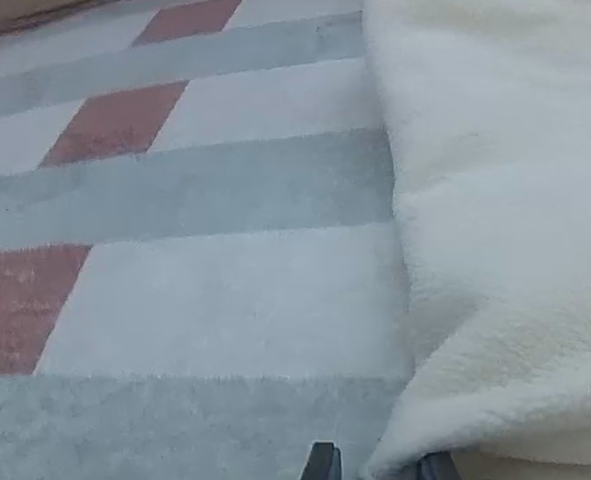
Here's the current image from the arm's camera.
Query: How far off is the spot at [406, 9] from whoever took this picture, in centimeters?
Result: The camera is 26 centimeters from the spot at [406, 9].
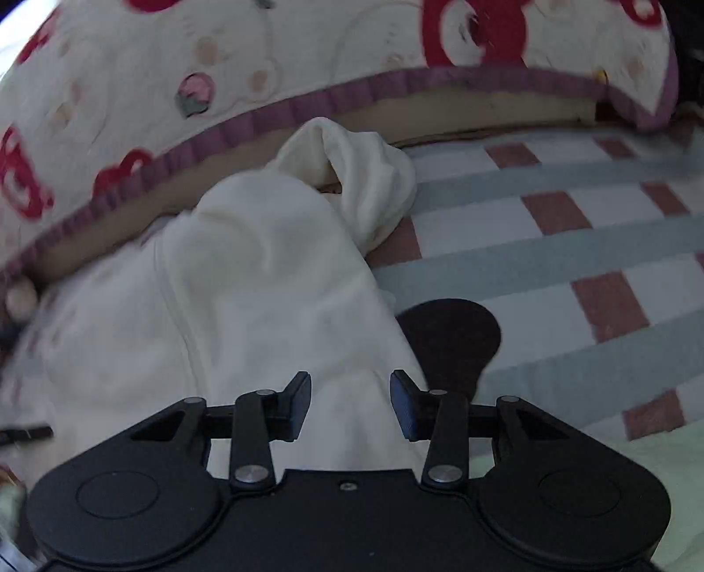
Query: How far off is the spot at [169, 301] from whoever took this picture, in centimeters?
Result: The camera is 27 centimeters from the spot at [169, 301].
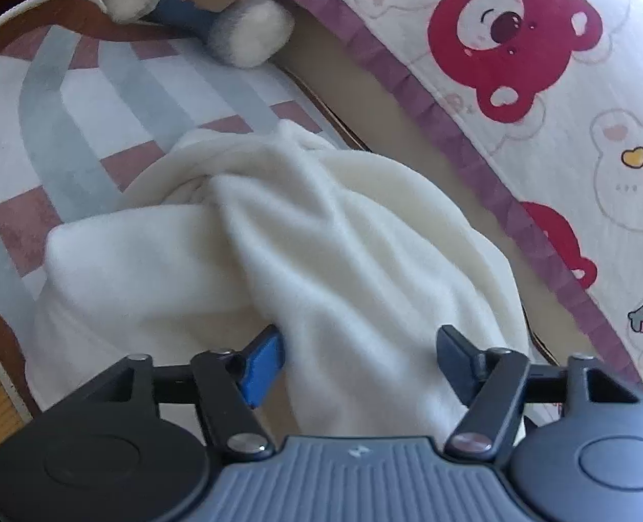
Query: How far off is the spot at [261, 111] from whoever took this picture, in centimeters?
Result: The camera is 48 centimeters from the spot at [261, 111].
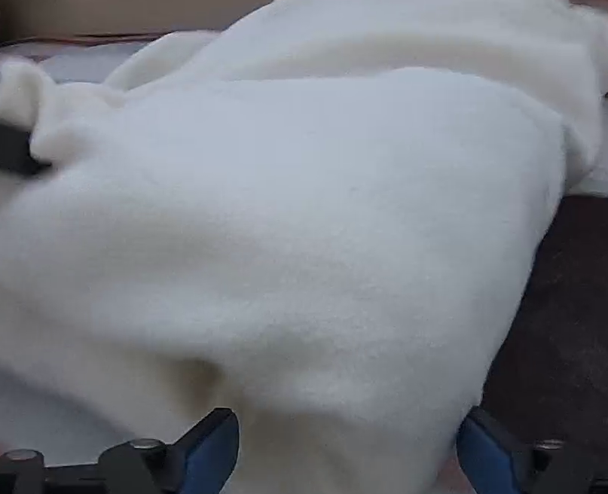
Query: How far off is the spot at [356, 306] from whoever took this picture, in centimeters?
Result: The camera is 12 centimeters from the spot at [356, 306].
